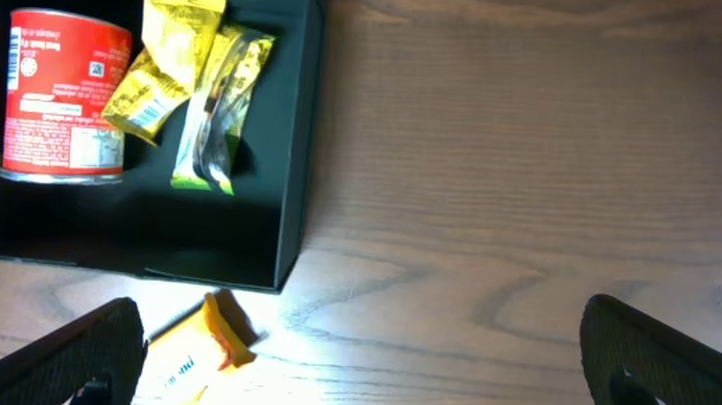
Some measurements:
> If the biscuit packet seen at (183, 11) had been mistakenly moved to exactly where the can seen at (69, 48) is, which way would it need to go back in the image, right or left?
right
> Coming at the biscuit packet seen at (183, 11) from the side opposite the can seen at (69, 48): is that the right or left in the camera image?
right
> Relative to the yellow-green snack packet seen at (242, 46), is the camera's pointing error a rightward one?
yes
